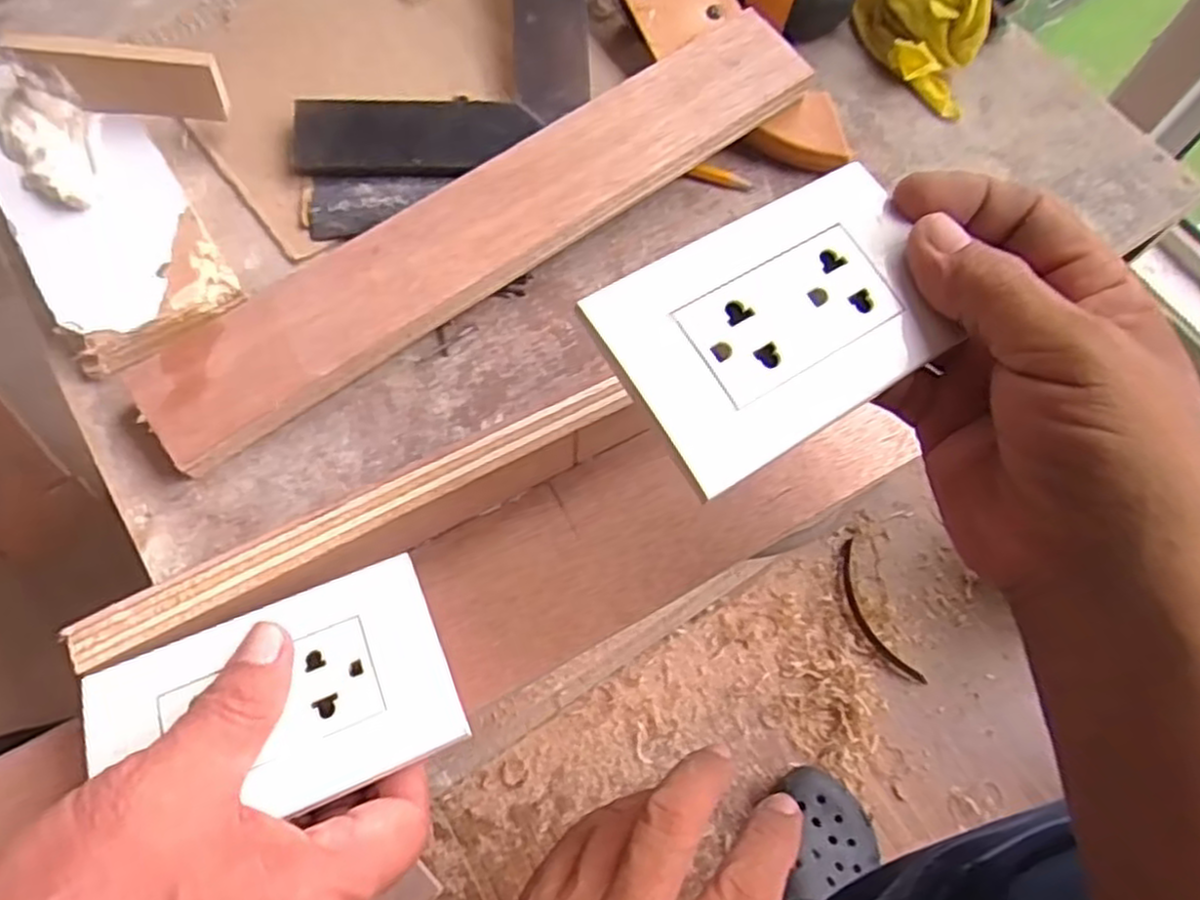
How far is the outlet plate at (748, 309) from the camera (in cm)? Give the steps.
Endpoints: (635, 397), (911, 226)
True size ~ 10.2 cm
Size in the image = sqrt((911 - 635)**2 + (397 - 226)**2) = 325 px
Focal length ~ 760 px
Depth = focal length * true size / size in the image = 760 * 10.2 / 325 = 23.9 cm
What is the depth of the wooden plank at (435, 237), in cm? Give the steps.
Endpoints: (150, 430), (785, 44)
True size ~ 38.2 cm
Size in the image = sqrt((785 - 150)**2 + (430 - 44)**2) = 743 px
Depth = focal length * true size / size in the image = 760 * 38.2 / 743 = 39.1 cm
